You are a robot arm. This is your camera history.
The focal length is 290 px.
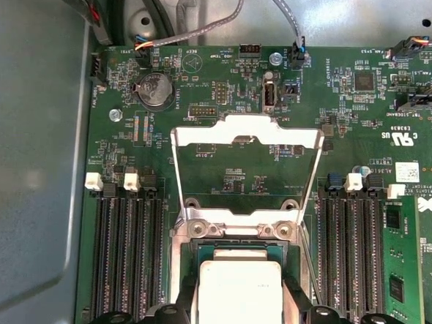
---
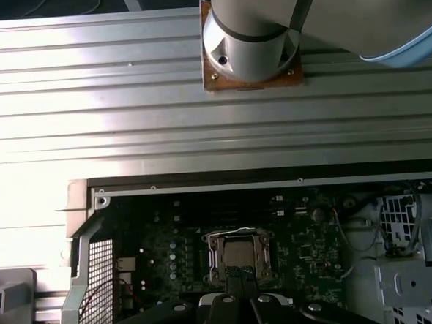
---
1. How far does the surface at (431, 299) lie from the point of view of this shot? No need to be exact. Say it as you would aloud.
thirty-one centimetres
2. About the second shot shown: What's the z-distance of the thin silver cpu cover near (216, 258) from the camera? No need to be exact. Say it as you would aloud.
forty centimetres
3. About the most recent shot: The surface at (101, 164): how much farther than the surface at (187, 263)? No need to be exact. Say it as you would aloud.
six centimetres
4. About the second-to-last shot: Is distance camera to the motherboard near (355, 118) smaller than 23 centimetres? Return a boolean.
true
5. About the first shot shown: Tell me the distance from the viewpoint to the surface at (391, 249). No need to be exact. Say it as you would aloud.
fourteen centimetres
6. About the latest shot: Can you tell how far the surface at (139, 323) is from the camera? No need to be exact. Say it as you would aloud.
nine centimetres
